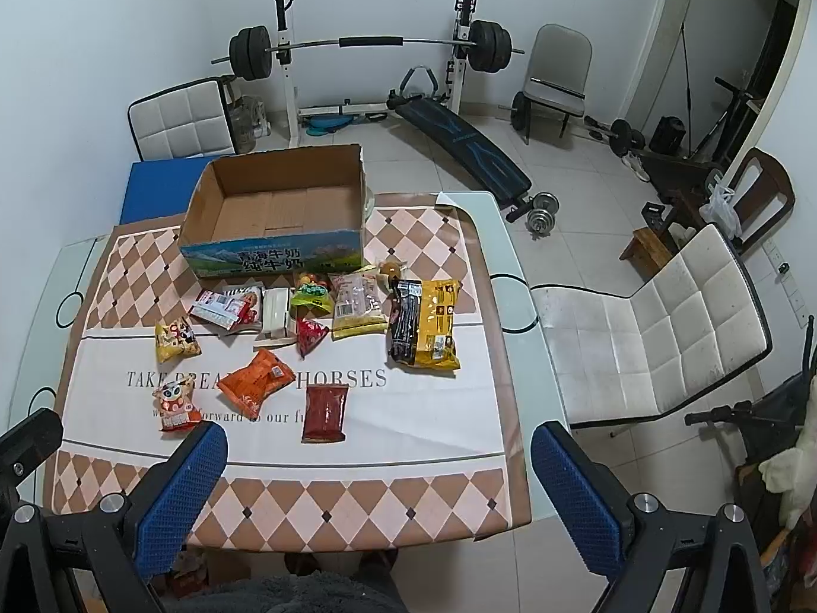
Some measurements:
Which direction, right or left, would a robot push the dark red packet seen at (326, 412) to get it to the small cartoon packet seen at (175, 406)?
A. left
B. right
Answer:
A
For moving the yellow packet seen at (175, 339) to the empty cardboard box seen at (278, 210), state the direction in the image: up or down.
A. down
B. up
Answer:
B
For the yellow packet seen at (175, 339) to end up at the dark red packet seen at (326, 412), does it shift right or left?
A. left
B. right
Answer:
B
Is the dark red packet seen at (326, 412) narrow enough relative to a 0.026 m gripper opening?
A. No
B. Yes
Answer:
A
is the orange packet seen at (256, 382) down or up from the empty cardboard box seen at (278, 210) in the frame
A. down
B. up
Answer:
A
